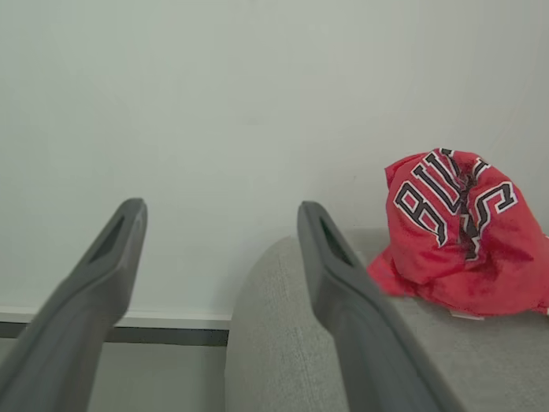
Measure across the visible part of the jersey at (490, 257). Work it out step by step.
Actual size ≈ 12.1 cm
Endpoints: (476, 319), (509, 178)
Size in the image = √((509 - 476)² + (319 - 178)²) = 145 px
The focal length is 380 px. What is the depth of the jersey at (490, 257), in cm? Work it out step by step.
Distance = focal length × actual size / size in the image = 380 × 12.1 / 145 = 31.7 cm
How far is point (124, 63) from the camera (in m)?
0.512
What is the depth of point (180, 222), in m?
0.620
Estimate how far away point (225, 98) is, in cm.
53.6
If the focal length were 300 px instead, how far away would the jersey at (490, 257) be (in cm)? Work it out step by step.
Distance = focal length × actual size / size in the image = 300 × 12.1 / 145 = 25.0 cm
